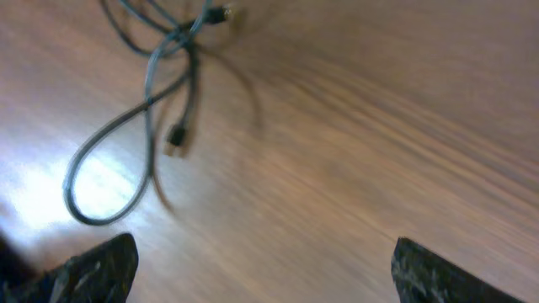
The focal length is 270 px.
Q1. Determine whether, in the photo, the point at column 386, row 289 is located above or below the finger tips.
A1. below

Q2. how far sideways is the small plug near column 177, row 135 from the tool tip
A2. left 0.093 m

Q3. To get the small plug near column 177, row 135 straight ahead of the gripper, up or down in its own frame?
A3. down

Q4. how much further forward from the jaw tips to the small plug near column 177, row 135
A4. approx. 0.188 m

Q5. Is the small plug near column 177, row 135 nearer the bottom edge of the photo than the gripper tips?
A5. no

